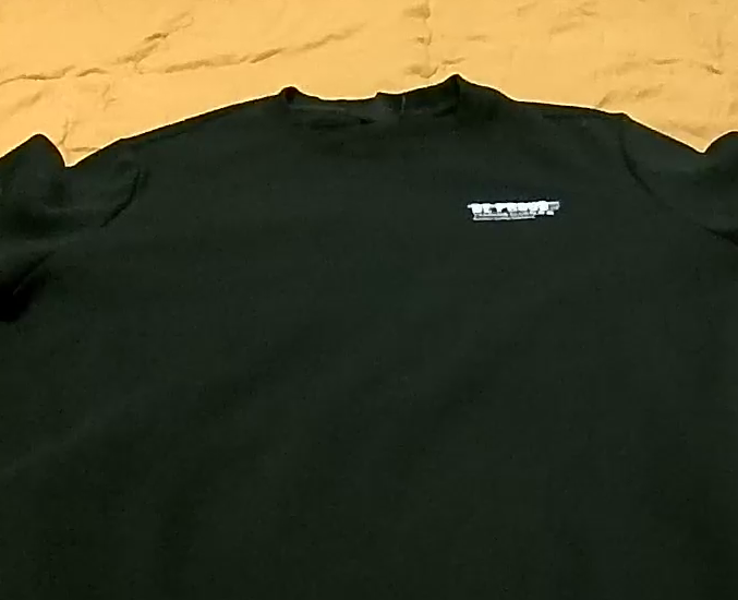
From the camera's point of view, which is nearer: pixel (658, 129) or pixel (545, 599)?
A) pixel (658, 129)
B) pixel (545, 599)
B)
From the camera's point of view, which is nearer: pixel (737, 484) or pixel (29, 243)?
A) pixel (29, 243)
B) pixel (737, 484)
B)
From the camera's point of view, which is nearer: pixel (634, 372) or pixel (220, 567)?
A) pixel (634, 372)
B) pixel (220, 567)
B)
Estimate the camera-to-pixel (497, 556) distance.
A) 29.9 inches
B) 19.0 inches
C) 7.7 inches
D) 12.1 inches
D)
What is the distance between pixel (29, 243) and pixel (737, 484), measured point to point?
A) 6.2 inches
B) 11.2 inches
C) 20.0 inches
C)
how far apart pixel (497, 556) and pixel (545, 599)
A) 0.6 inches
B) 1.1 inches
B)
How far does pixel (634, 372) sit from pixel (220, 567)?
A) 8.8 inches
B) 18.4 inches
A)
